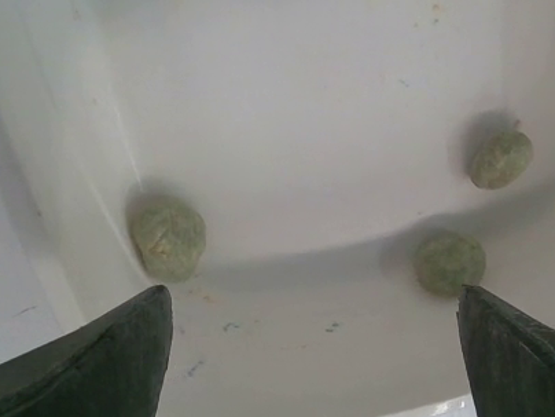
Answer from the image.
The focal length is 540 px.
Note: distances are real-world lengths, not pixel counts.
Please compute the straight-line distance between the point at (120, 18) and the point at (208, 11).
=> Roughly 1.4 inches.
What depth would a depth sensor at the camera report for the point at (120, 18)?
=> About 8.6 inches from the camera.
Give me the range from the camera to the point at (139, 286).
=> 9.2 inches from the camera.
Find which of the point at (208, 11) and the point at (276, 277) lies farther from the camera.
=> The point at (276, 277) sits farther back.
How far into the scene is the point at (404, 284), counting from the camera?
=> It's roughly 10.6 inches from the lens.
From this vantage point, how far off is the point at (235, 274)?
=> Its depth is about 10.2 inches.
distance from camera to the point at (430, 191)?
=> 10.4 inches from the camera.
